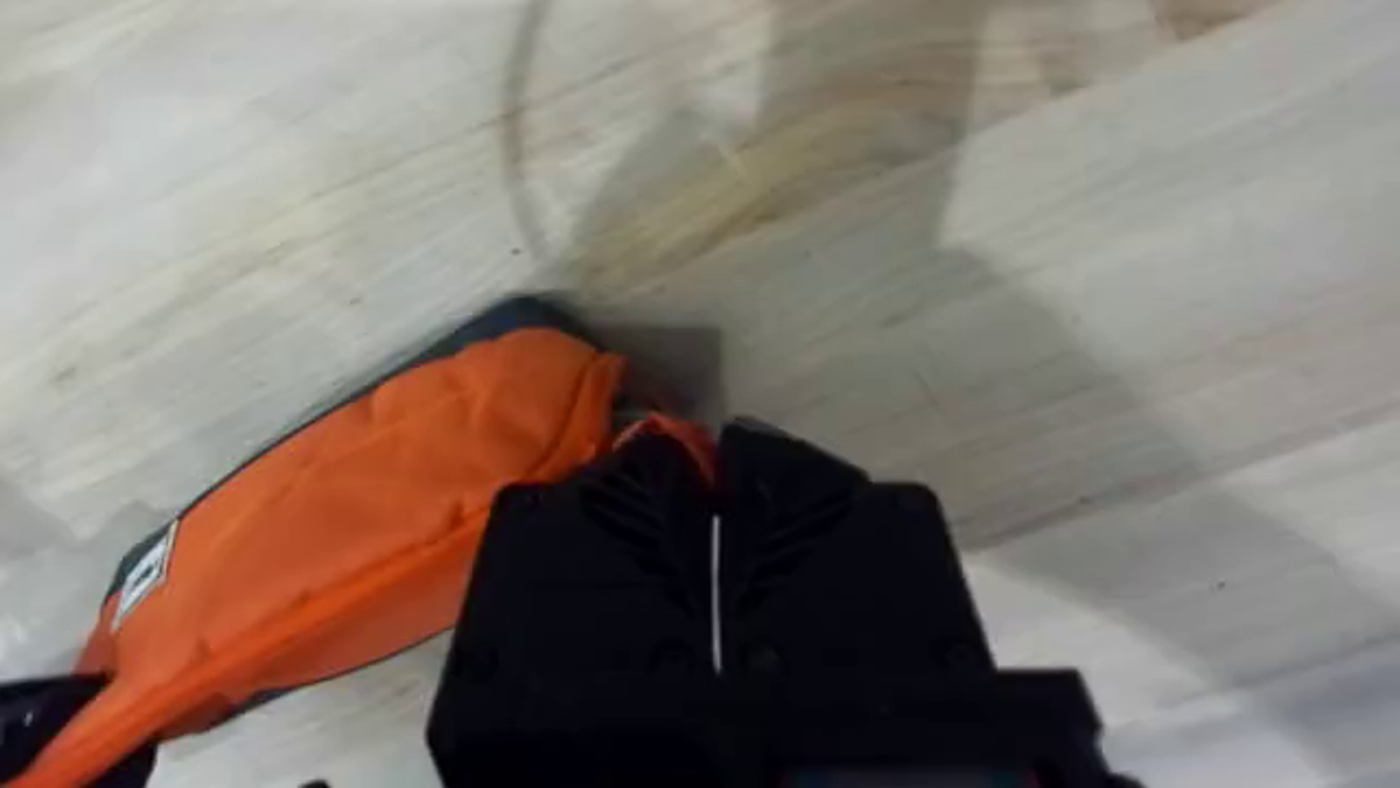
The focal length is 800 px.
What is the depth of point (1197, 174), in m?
0.235
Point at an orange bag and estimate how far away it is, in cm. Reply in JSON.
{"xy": [298, 578], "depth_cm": 21.4}
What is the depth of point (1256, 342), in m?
0.251
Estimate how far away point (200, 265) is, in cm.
27.3
